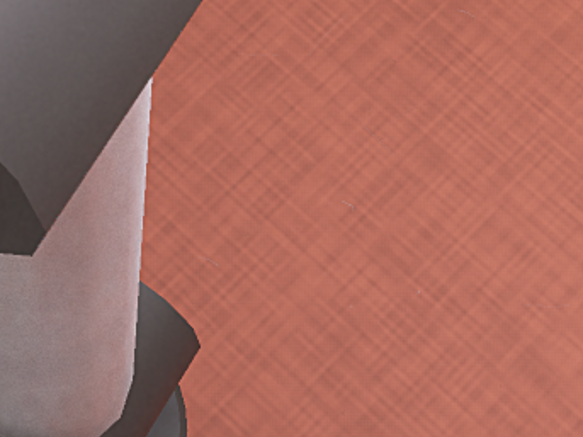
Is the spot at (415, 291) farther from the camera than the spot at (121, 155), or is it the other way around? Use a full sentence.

Of the spot at (415, 291) and the spot at (121, 155), the one sitting further away is the spot at (415, 291).

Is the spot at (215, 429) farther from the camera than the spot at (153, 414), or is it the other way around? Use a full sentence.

Of the spot at (215, 429) and the spot at (153, 414), the one sitting further away is the spot at (215, 429).

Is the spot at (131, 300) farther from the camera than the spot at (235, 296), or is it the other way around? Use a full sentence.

Of the spot at (131, 300) and the spot at (235, 296), the one sitting further away is the spot at (235, 296).

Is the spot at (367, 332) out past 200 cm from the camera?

No

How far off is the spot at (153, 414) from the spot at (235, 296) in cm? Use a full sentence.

The spot at (153, 414) lies at a distance from the spot at (235, 296) of about 16.4 cm.

